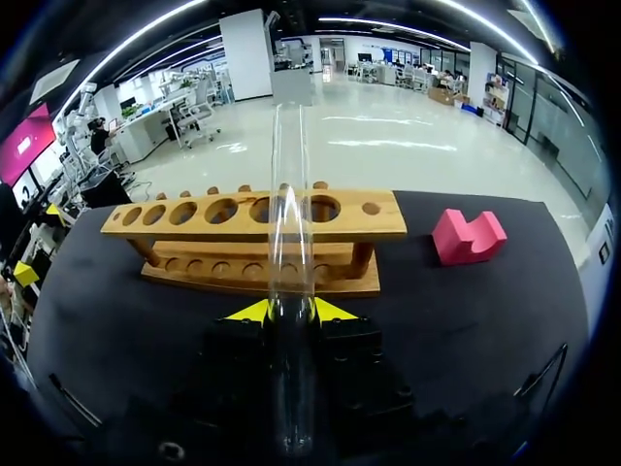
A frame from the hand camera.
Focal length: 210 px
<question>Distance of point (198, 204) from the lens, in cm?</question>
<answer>approx. 12.4 centimetres</answer>
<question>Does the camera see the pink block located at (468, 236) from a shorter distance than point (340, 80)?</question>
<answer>yes</answer>
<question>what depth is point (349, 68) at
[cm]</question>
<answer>approx. 437.6 centimetres</answer>
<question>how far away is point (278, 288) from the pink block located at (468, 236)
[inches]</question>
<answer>approx. 6.8 inches</answer>
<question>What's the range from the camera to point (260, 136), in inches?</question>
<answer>approx. 93.2 inches</answer>
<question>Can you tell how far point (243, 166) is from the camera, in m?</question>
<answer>approx. 1.889 metres</answer>
